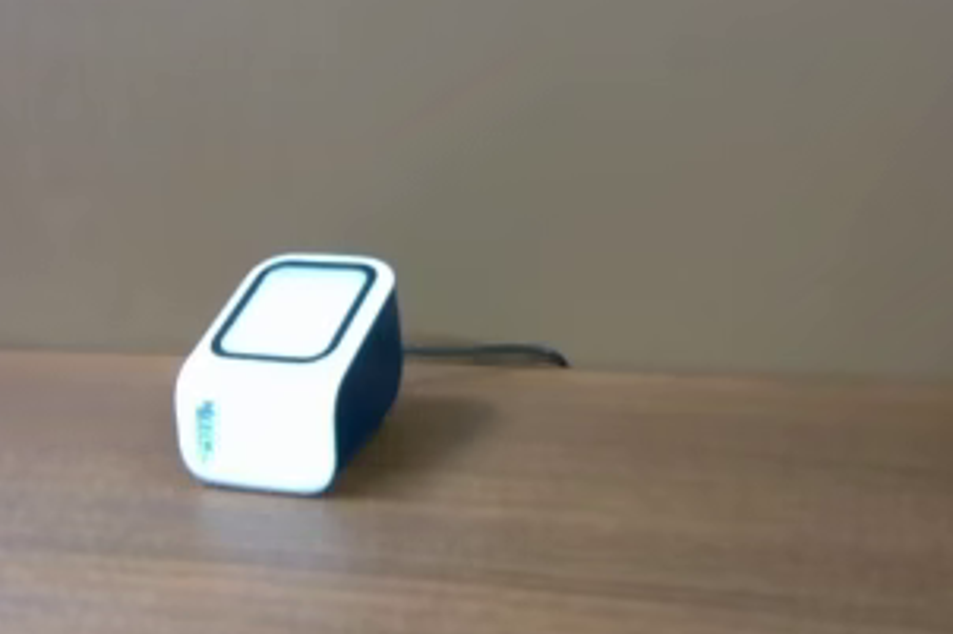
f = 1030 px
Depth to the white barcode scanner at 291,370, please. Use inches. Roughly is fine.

About 20 inches from the camera.

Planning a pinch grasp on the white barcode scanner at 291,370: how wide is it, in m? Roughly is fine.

Something like 0.11 metres.

